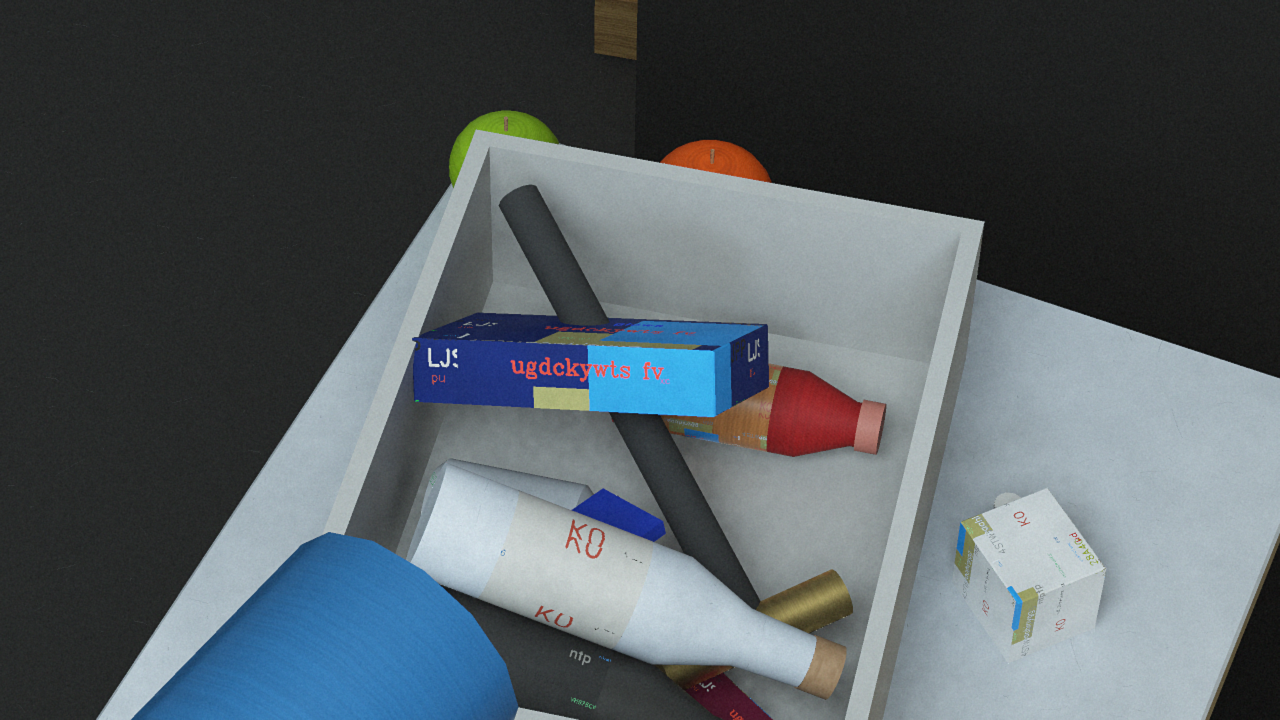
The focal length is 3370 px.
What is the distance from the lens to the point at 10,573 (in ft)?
10.035

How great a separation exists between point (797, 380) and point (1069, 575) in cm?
20.1

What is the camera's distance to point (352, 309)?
10.741ft

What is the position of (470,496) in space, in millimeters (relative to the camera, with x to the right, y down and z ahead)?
(-87, 70, 1723)

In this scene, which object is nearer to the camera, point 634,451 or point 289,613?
point 289,613

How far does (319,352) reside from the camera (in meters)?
3.237

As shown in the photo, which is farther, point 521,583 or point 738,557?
point 738,557

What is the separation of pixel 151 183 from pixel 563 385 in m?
1.627

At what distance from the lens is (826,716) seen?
1.839 metres

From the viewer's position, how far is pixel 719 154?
2.021 meters

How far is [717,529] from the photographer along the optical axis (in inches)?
72.29

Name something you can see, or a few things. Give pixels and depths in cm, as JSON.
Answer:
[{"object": "bottle", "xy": [605, 584], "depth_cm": 172.6}]

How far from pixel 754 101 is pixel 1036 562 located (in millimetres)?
654

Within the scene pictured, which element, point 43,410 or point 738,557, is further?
point 43,410

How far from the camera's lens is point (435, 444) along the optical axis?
196.0 cm

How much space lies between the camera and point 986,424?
77.97 inches

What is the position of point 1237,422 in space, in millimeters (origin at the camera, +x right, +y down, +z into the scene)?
(352, 37, 1984)

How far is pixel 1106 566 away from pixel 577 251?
1.195 feet
